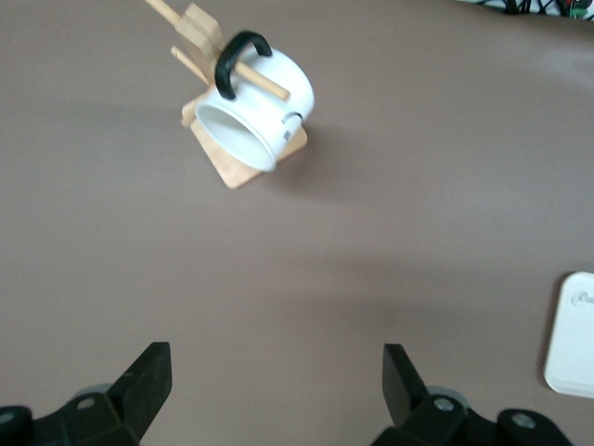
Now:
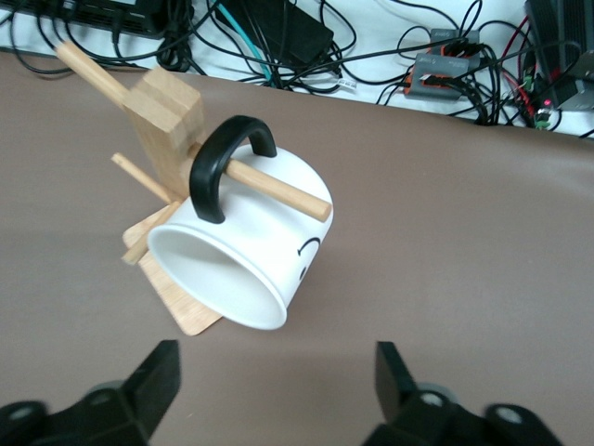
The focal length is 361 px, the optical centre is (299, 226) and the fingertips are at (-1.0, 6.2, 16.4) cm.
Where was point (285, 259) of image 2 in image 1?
[273, 126]
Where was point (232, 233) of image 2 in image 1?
[241, 108]
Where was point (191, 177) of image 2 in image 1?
[216, 71]
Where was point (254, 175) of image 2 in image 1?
[249, 71]
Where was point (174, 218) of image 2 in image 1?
[209, 97]
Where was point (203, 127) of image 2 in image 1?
[222, 40]
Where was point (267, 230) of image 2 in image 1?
[261, 106]
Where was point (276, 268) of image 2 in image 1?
[267, 131]
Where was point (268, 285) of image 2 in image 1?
[263, 143]
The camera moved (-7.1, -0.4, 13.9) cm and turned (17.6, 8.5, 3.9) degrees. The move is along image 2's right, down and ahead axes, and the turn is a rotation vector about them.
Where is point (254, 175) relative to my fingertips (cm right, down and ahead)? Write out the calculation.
Match in image 1: (249, 71)
Lens distortion: small
Without the rotation = (249, 71) rotated by (-17.6, -8.5, -3.9) degrees = (192, 193)
Shift in x = 192 - 254 = -62 px
Pixels from centre = 192 - 299 = -107 px
Depth = (focal length * move right - pixels from centre * move ahead) / shift = (361 * (-7.1) - (-107) * 13.9) / (-62) = (-2563.1 - (-1487.3)) / (-62) = -1075.8 / (-62) = 17.4 cm
Right of the camera = (x - centre x) * depth / focal length = (254 - 299) * 17.4 / 361 = -2.2 cm
Down from the camera = (y - centre y) * depth / focal length = (175 - 226) * 17.4 / 361 = -2.5 cm
From the fingertips = (right, down, depth) - fingertips = (-2.2, -2.5, 17.4) - (-1.0, 6.2, 16.4) = (-1.2, -8.7, 1.0) cm
If I closed now, would that point be between the fingertips? no
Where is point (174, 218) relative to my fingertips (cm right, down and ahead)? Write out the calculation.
Match in image 1: (209, 97)
Lens distortion: small, but the parallax is too slight for a reliable depth
Depth: about 20.0 cm
Right of the camera = (x - centre x) * depth / focal length = (174 - 299) * 20.0 / 361 = -6.9 cm
Down from the camera = (y - centre y) * depth / focal length = (218 - 226) * 20.0 / 361 = -0.4 cm
From the fingertips = (right, down, depth) - fingertips = (-6.9, -0.4, 20.0) - (-1.0, 6.2, 16.4) = (-5.9, -6.6, 3.6) cm
If I closed now, would that point be between the fingertips? no
